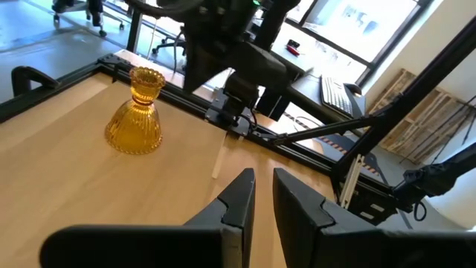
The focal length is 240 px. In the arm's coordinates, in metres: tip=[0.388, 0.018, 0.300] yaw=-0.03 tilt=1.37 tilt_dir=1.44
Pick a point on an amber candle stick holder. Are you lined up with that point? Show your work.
Amber candle stick holder: pixel (132, 132)
Where the gripper would land if lowered vertically: below the picture
Gap right in the picture ≈ -0.094 m
Gap up in the picture ≈ 0.161 m
Picture right, in the arm's axes = (cos(yaw), sin(yaw)) = (cos(-0.03), sin(-0.03)) = (1.000, -0.030)
Picture up, in the arm's axes = (-sin(yaw), cos(yaw)) = (0.030, 1.000)
Move = gap right × picture right + gap up × picture up = -0.094 × (1.000, -0.030) + 0.161 × (0.030, 1.000) = (-0.089, 0.164) m
New position = tip + move = (0.388, 0.018) + (-0.089, 0.164) = (0.299, 0.182) m
Length of the move = √((-0.089)² + 0.164²) = 0.187 m
Lined up (within 0.02 m)? 0.187 ≥ 0.02, so no
